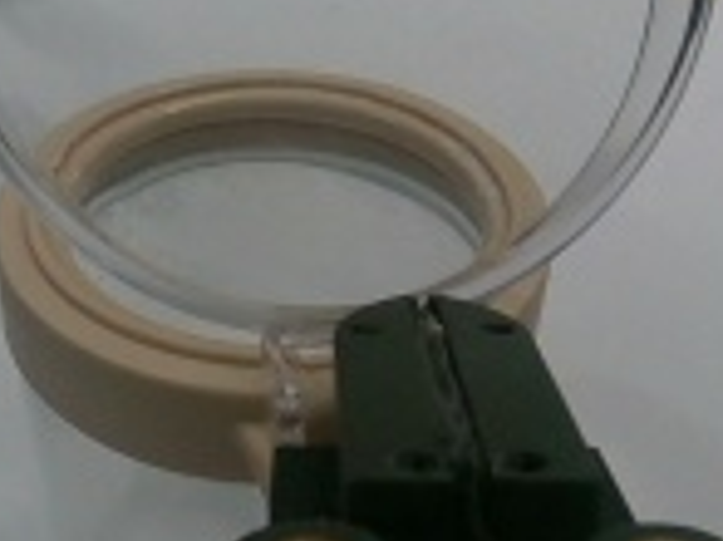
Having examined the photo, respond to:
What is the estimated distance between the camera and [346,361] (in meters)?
0.098

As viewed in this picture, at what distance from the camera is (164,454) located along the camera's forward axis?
0.427ft

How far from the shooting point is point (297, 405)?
10.3 cm

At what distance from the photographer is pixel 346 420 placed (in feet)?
0.288

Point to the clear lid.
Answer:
(312, 31)

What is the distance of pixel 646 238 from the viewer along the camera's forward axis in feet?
1.036

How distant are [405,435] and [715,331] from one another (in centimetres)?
21.9

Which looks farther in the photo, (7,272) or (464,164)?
(464,164)

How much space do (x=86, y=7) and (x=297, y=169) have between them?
0.836ft

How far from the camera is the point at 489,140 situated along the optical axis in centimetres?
17.2

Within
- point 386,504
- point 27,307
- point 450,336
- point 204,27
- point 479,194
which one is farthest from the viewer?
point 204,27

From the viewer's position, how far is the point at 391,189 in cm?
17.9

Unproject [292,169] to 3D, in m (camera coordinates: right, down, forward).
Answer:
(-0.012, -0.017, 0.186)

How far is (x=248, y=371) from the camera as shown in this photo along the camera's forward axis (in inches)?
4.63

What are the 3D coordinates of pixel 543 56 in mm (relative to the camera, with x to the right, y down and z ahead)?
(68, -80, 406)

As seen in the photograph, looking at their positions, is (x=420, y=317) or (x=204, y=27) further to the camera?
(x=204, y=27)

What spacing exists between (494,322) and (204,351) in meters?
0.035

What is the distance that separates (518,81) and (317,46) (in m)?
0.074
